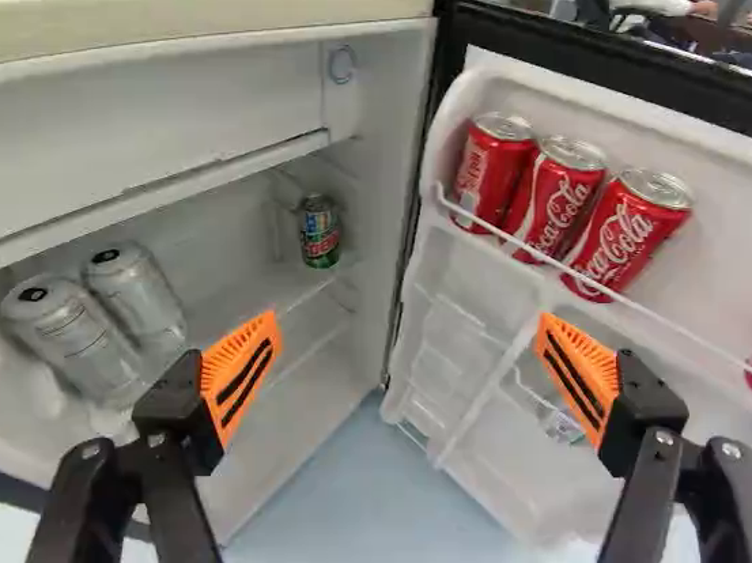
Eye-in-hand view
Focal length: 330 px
Operator: Switching sharp focus from the red can seen at (556, 188) to the green can seen at (318, 219), should the focus distance move nearer or farther? Format: JSON
Robot: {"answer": "farther"}
Operator: Going straight to the red can seen at (556, 188) from the green can seen at (318, 219), does the wrist move toward the image's right or left side? Format: JSON
Robot: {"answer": "right"}
Operator: Seen by the camera, which item is not farther right, the green can seen at (318, 219) or the red can seen at (556, 188)? Format: JSON
Robot: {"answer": "the green can"}
